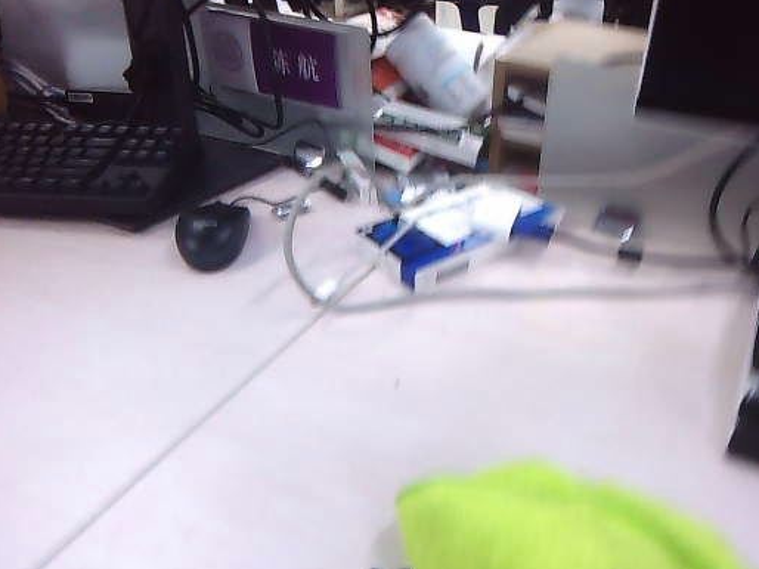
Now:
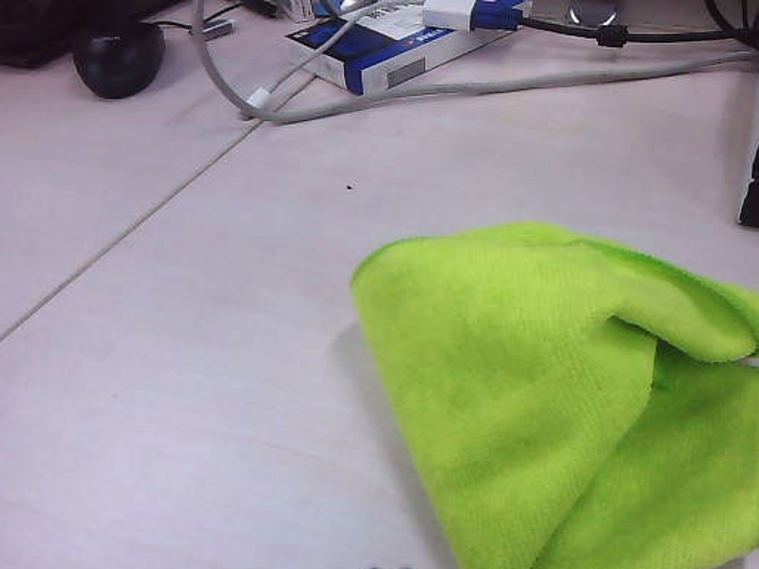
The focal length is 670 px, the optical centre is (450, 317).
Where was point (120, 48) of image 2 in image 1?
[216, 232]
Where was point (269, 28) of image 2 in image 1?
[339, 211]
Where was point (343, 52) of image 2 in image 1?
[401, 251]
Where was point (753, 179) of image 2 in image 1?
[740, 418]
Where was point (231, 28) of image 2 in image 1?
[307, 210]
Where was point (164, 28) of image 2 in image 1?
[251, 206]
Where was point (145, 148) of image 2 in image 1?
[229, 326]
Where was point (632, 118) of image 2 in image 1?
[642, 336]
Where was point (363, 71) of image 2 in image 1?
[417, 273]
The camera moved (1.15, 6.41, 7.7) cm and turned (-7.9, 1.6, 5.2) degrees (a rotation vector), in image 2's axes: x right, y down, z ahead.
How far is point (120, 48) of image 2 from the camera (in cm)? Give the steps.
Match in image 1: (216, 232)
Lens distortion: small
With the camera's turn undone = (216, 232) rotated by (7.9, -1.6, -5.2) degrees = (177, 158)
Parallax in y = 158 - 48 = 110 px
Pixels from centre = 158 - 317 = -159 px
Depth = (focal length × move down - pixels from centre × move ahead) / parallax = (670 × 6.41 - (-159) × 7.7) / 110 = (4294.7 - (-1224.3)) / 110 = 5519 / 110 = 50.2 cm
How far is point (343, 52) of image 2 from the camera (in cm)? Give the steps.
Match in image 1: (401, 251)
Lens distortion: small
With the camera's turn undone = (401, 251) rotated by (7.9, -1.6, -5.2) degrees = (371, 161)
Parallax in y = 161 - 52 = 109 px
Pixels from centre = 161 - 317 = -156 px
Depth = (focal length × move down - pixels from centre × move ahead) / parallax = (670 × 6.41 - (-156) × 7.7) / 109 = (4294.7 - (-1201.2)) / 109 = 5495.9 / 109 = 50.4 cm
